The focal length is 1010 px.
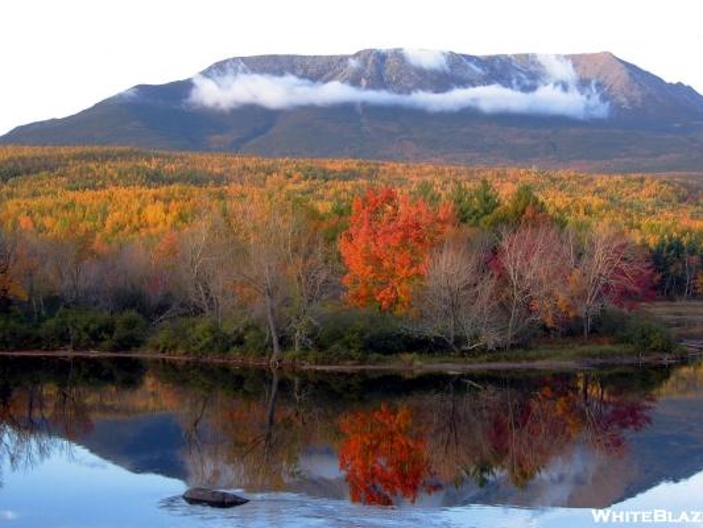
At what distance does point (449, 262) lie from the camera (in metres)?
52.1

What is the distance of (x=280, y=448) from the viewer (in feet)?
107

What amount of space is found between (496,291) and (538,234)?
18.1ft

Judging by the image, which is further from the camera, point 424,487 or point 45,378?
point 45,378

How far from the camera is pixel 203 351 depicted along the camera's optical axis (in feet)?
181

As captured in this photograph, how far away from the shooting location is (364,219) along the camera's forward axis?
190ft

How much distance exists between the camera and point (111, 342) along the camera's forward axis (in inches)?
2274

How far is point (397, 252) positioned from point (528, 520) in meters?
33.3

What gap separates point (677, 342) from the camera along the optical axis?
6045cm

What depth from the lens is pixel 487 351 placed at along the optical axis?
53780 mm

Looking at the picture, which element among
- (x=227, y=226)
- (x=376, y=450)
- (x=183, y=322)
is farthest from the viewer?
(x=227, y=226)

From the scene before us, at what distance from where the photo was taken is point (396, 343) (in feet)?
176

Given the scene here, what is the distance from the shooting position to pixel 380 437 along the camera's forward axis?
34458 mm

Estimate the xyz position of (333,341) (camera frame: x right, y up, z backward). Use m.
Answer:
(-0.97, -4.07, -53.17)

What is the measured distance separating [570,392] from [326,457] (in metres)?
16.9

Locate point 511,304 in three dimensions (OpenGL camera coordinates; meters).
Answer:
(8.88, -2.24, -55.98)

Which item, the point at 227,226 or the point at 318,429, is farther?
the point at 227,226

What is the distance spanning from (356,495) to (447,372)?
987 inches

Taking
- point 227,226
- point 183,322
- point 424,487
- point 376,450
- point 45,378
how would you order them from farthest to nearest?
1. point 227,226
2. point 183,322
3. point 45,378
4. point 376,450
5. point 424,487

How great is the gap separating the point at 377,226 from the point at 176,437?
1000 inches

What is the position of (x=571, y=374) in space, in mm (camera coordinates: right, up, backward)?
(11119, -5560, -50727)

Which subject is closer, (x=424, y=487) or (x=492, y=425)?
(x=424, y=487)

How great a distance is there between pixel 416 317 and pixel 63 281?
23397 millimetres
